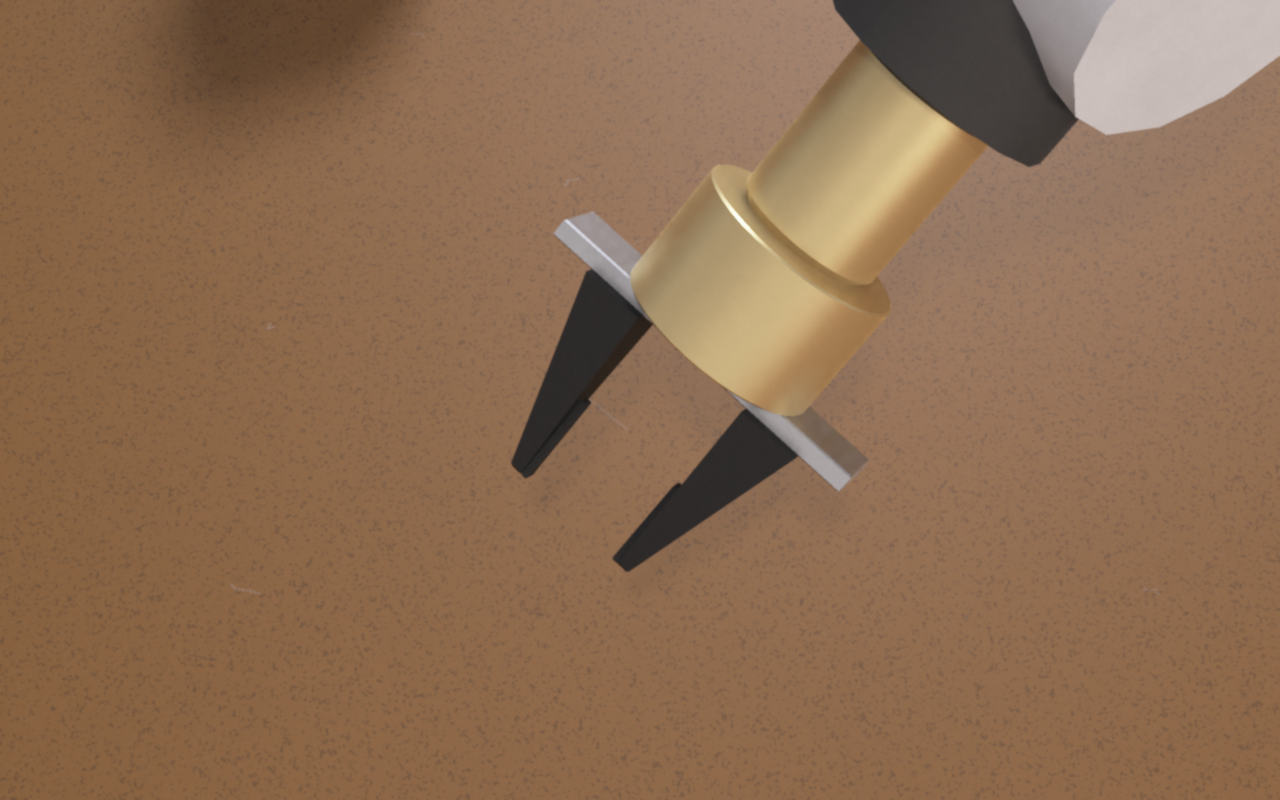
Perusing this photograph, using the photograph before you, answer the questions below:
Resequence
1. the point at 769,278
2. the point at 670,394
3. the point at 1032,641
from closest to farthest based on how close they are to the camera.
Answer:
the point at 769,278
the point at 1032,641
the point at 670,394

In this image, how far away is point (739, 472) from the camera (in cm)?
59.3

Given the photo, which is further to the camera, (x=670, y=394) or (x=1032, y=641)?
(x=670, y=394)

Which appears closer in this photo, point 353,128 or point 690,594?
point 690,594

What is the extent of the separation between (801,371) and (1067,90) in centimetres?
10.4

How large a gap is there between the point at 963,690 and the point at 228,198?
35.5cm

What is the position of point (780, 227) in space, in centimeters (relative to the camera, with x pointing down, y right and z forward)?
(-4.5, 3.7, 56.7)

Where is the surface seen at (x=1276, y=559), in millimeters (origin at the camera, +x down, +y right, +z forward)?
(59, 235, 797)

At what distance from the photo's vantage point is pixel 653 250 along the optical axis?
587mm

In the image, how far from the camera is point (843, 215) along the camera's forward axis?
0.562m

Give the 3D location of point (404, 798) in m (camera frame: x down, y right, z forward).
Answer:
(0.140, -0.083, 0.758)

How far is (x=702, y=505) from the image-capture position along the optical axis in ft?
1.973

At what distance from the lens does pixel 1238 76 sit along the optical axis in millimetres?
559

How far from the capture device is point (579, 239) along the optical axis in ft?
1.959

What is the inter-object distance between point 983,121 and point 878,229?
43mm

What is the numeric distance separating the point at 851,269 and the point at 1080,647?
0.872 feet

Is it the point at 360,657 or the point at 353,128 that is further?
the point at 353,128

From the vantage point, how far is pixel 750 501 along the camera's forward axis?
81.1 centimetres

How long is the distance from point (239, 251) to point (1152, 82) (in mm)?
439

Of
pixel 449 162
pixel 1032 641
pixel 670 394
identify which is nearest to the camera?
pixel 1032 641

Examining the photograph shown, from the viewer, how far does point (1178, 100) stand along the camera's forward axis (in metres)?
0.553

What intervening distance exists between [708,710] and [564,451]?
0.385 feet

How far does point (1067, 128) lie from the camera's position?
1.835ft
